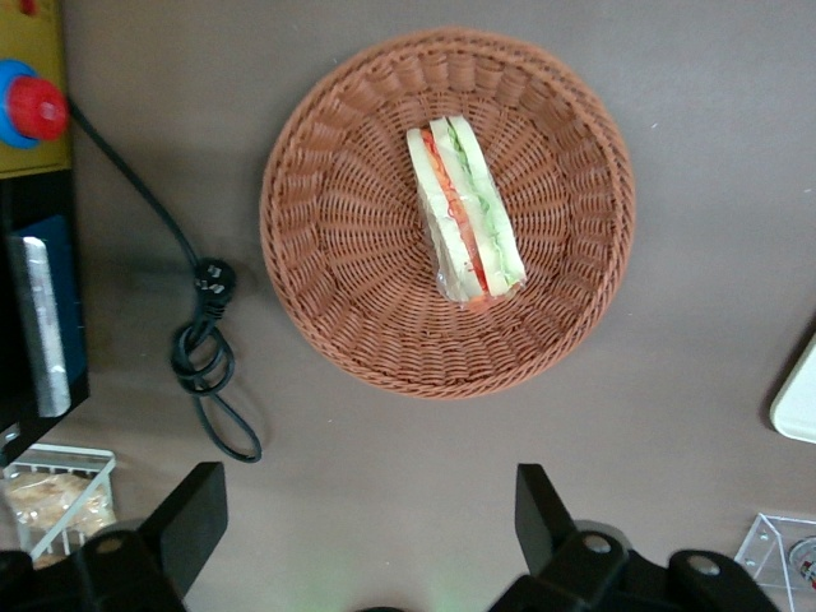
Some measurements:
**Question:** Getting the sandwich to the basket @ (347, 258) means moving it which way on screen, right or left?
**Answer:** left

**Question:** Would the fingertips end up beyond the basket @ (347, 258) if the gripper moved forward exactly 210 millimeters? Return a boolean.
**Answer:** False

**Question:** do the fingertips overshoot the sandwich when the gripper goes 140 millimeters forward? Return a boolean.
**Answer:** False

